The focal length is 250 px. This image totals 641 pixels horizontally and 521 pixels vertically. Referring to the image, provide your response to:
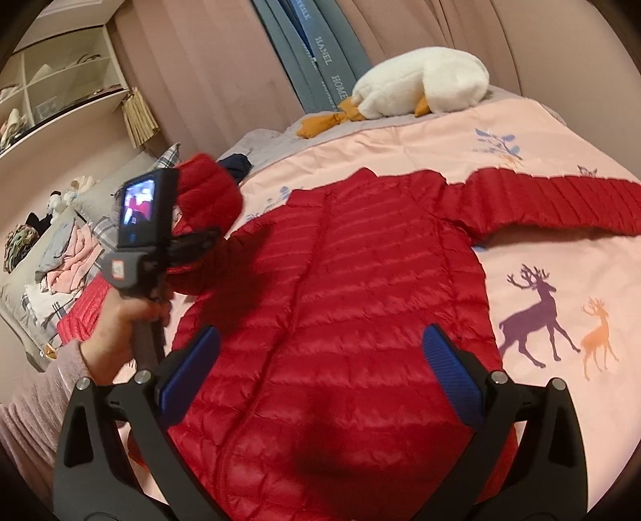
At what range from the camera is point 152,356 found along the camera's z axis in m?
0.182

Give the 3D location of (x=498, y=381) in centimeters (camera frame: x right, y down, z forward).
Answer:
(6.1, 4.4, 6.0)

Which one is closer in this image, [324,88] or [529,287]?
[529,287]

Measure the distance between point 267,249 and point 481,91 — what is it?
74.9cm

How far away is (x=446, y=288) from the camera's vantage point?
20.2cm

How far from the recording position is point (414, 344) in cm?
17.9

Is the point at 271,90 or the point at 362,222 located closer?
the point at 362,222

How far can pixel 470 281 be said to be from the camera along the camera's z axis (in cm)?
19.5

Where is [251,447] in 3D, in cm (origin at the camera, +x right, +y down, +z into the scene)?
(-5.2, 14.3, 13.6)

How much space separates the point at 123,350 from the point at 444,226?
37.5cm

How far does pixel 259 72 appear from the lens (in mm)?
1111

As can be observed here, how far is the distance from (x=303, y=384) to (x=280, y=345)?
57mm

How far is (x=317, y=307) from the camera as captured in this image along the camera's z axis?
25.6 centimetres

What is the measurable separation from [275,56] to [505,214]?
1.408 meters

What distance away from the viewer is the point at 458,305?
0.187m

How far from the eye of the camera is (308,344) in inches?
8.58

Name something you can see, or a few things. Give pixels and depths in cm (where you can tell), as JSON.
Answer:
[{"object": "pink bed", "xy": [561, 273]}, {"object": "red quilted puffer jacket", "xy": [341, 305], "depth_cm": 24.2}, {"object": "white plush goose", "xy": [421, 84], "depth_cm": 56.3}]

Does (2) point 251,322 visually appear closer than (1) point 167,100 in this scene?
Yes
